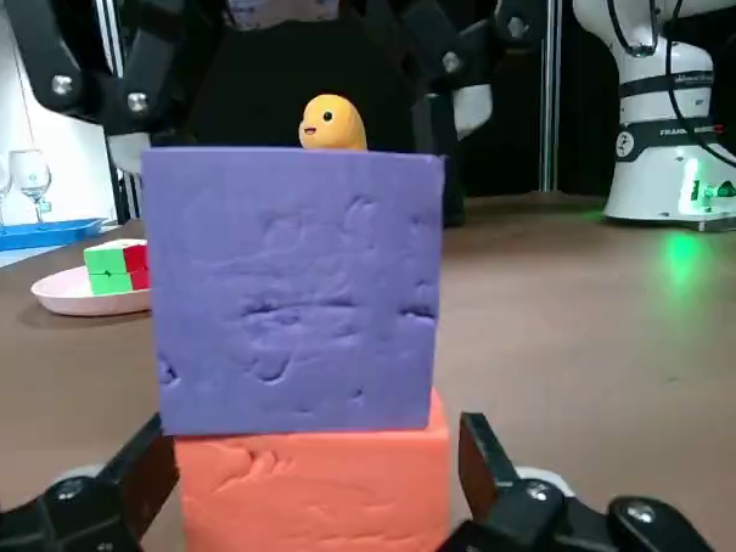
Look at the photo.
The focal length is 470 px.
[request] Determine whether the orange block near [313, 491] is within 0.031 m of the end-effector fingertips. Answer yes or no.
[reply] no
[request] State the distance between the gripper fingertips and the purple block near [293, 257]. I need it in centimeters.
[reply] That's about 7.7 cm.
